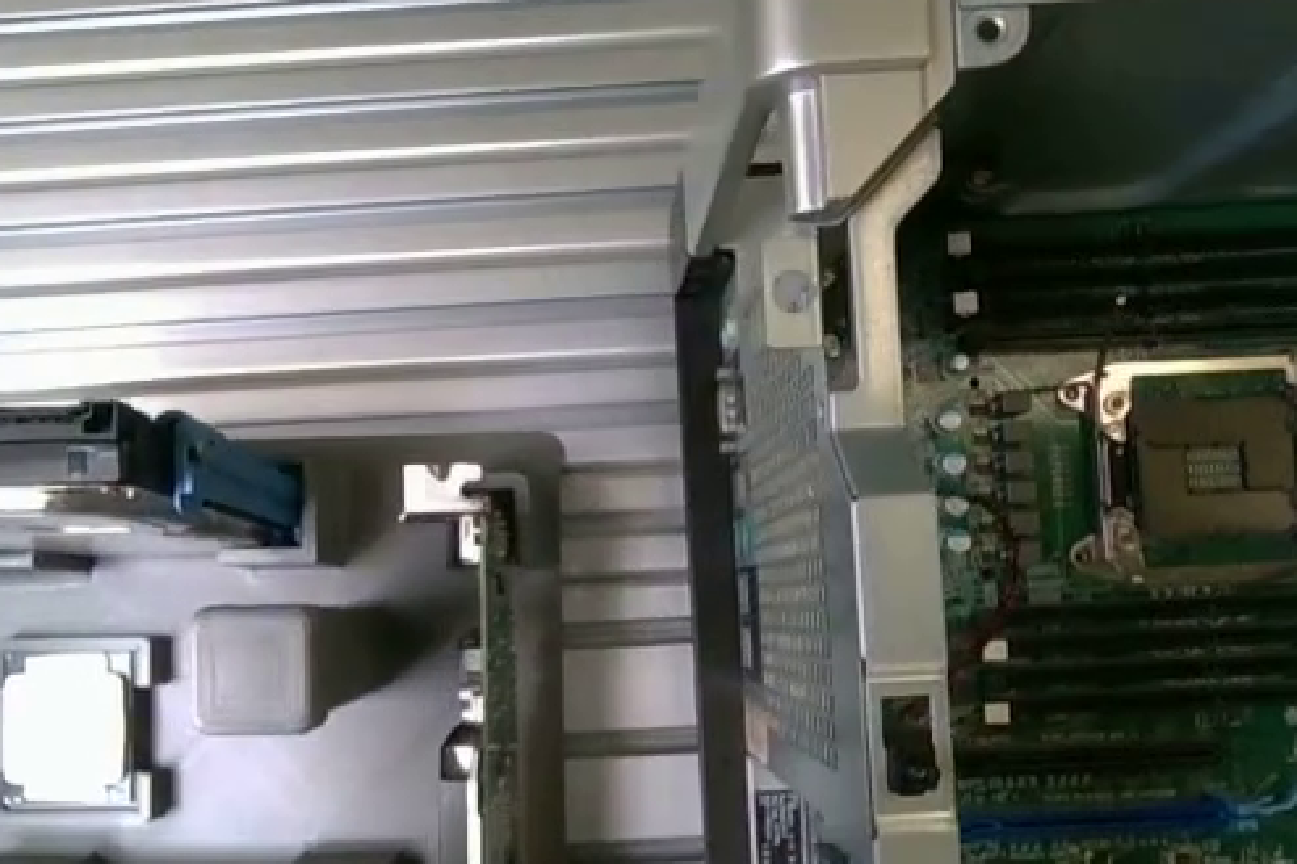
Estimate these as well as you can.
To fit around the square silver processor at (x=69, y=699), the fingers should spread 5 centimetres.
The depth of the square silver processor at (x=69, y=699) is 36 centimetres.
